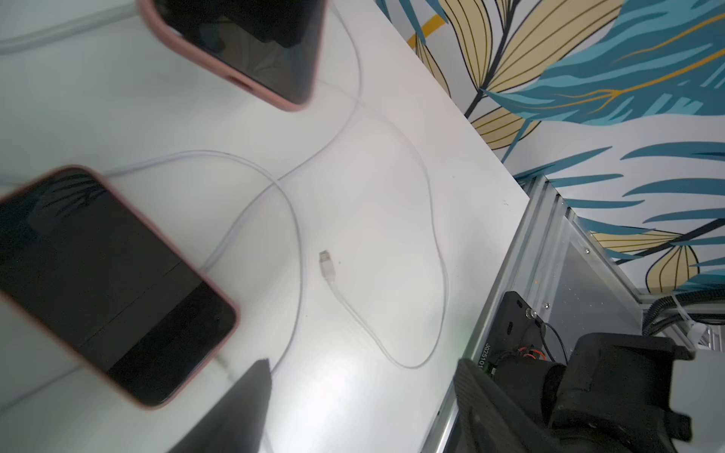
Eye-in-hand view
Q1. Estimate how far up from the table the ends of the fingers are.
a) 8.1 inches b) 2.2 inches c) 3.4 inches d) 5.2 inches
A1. d

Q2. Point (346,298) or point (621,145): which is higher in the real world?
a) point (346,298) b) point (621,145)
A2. b

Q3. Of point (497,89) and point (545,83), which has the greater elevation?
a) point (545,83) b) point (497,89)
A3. a

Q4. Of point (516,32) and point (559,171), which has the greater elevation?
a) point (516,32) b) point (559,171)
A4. a

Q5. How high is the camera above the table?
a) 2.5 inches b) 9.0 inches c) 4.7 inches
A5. b

